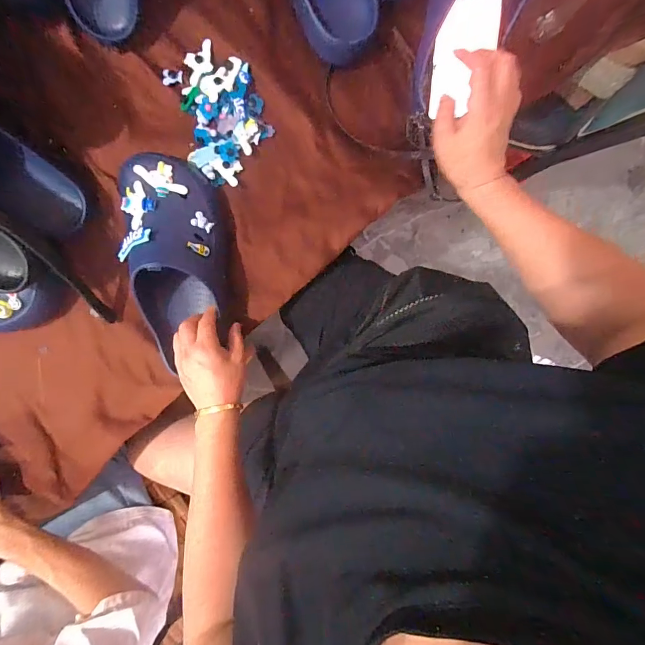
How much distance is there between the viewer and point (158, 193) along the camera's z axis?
1.503ft

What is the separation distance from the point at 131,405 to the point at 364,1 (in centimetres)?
60.5

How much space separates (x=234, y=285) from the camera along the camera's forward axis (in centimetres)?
50.5

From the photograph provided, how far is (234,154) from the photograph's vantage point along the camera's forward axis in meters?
0.506

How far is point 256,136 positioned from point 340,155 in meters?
0.113

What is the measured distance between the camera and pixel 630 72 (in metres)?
0.584

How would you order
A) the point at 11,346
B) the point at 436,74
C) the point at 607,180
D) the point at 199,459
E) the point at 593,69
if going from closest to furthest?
1. the point at 199,459
2. the point at 436,74
3. the point at 11,346
4. the point at 593,69
5. the point at 607,180

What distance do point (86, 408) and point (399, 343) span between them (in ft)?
1.435

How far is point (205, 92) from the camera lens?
486 mm

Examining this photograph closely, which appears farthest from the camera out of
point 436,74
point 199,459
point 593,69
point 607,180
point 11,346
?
point 607,180

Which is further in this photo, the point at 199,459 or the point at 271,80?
the point at 271,80

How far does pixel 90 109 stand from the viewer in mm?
487

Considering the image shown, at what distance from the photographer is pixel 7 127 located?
440 millimetres

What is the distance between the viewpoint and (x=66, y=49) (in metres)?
0.453

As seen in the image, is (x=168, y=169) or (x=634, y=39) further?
(x=634, y=39)

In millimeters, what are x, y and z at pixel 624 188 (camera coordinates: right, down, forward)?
(913, -408, 1191)

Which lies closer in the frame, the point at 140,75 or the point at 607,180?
the point at 140,75

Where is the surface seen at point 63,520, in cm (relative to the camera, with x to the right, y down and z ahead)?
(-42.8, 32.7, 63.4)

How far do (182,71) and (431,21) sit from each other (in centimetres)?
31.9

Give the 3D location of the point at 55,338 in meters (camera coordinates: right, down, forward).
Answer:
(-0.369, 0.022, 0.526)

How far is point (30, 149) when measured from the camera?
1.509 ft

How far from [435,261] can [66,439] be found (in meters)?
0.990

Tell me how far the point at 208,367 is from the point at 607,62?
728 millimetres
